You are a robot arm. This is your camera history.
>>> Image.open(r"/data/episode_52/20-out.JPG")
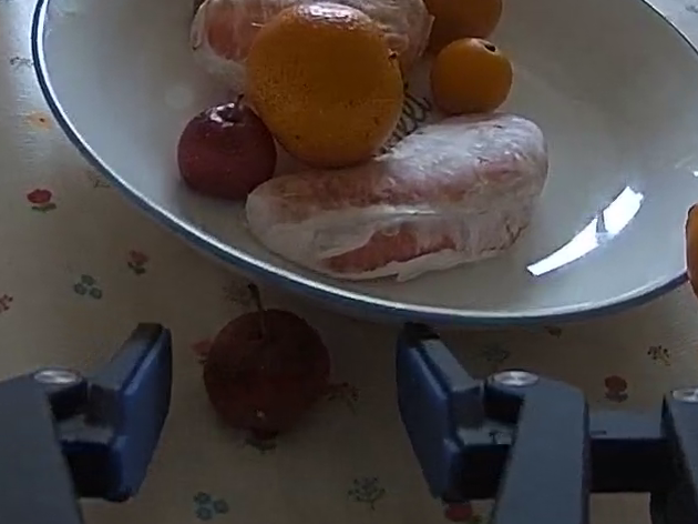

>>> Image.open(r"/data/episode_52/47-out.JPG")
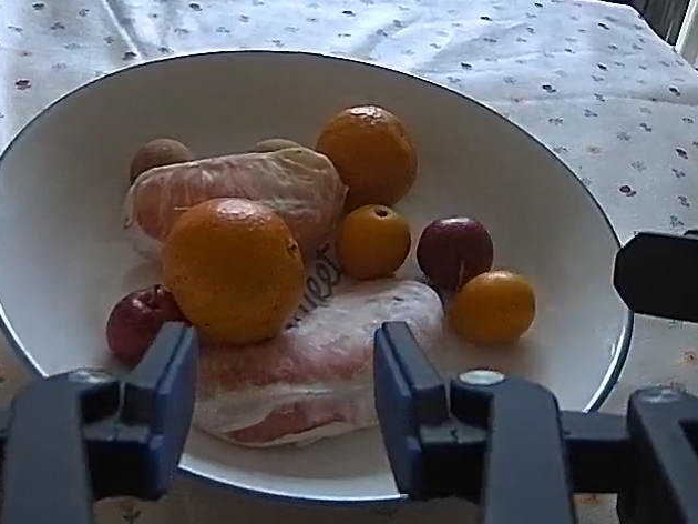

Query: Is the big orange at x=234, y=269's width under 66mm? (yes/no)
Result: yes
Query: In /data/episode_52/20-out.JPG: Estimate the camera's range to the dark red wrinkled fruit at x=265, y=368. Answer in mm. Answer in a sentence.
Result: That's 163mm.
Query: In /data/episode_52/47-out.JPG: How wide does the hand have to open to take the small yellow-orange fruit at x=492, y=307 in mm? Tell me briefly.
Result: Maybe 28mm.
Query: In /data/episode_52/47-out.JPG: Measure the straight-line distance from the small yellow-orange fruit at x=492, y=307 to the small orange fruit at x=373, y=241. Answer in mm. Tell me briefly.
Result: approx 50mm
